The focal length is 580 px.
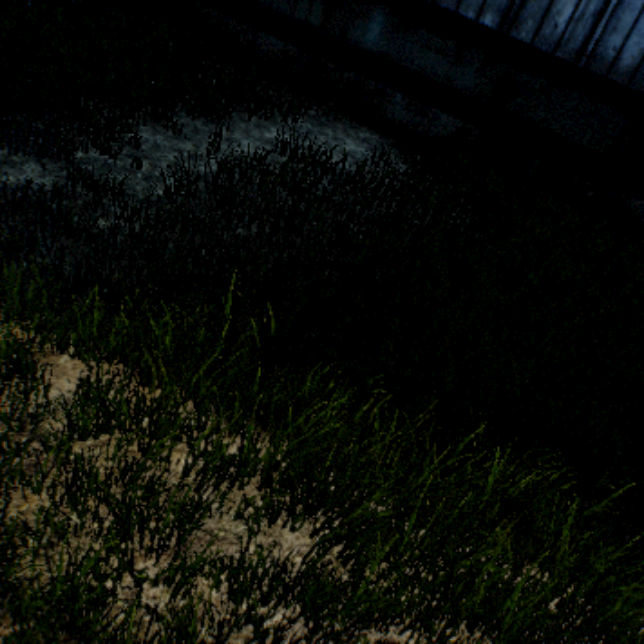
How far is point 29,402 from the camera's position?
368 cm

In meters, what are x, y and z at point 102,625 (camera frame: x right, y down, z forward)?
(-0.94, 1.31, 2.51)

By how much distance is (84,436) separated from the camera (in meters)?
3.51

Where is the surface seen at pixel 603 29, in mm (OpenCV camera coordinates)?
(4819, -4980, 9809)

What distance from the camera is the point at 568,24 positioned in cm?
991

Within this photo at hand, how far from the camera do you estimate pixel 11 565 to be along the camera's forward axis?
106 inches

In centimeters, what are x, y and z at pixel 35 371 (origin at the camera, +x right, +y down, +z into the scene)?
(-180, 32, 370)

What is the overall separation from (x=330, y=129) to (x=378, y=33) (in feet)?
7.86

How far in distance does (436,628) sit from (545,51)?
987cm

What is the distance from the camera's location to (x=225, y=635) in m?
2.93

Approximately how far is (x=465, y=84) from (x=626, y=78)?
8.97 feet

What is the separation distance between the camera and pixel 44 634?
2.48 m

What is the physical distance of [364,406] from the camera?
13.5 ft

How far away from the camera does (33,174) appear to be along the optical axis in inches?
229

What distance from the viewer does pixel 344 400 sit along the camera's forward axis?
4019mm
